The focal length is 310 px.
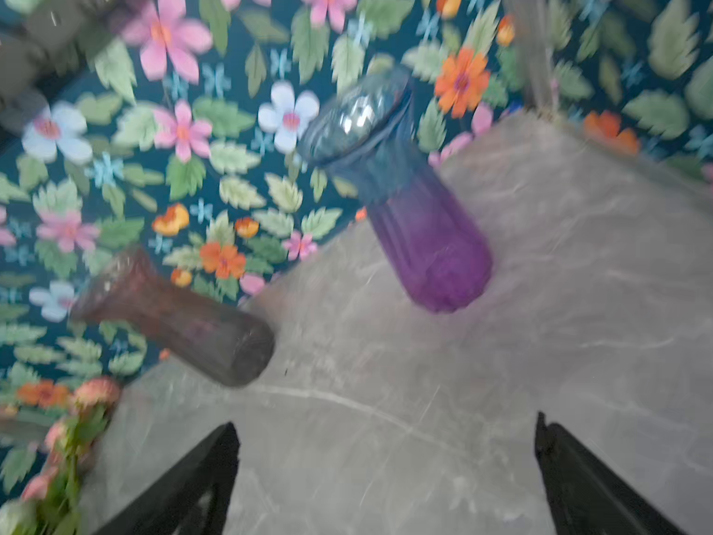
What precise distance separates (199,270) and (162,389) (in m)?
0.228

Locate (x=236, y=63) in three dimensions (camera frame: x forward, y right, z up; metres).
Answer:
(0.402, -0.149, 0.239)

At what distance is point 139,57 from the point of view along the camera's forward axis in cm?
38.5

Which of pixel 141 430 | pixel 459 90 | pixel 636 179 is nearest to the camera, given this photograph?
pixel 636 179

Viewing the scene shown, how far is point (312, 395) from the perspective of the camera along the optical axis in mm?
403

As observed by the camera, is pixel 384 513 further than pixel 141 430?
No

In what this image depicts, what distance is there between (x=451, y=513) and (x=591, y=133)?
17.36 inches

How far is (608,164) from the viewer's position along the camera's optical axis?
1.118 ft

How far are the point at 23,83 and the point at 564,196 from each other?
61.5cm

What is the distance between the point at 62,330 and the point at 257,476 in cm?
49.4

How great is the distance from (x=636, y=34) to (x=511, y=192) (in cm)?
19.2

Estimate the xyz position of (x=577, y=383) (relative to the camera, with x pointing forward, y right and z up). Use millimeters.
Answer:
(250, 185, -90)

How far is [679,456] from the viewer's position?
7.70 inches

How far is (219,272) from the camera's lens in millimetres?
585

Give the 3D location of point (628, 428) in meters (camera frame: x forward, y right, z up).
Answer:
(0.217, 0.200, -0.111)

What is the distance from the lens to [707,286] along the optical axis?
0.232 metres

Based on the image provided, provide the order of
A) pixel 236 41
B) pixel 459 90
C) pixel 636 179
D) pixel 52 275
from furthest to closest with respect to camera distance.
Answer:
pixel 52 275 → pixel 459 90 → pixel 236 41 → pixel 636 179

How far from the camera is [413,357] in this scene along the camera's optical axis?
0.350 m

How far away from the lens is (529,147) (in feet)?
1.382

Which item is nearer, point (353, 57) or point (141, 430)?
point (353, 57)

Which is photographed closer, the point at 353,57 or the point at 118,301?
the point at 118,301

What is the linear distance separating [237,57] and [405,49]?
0.714ft

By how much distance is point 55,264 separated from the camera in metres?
0.531
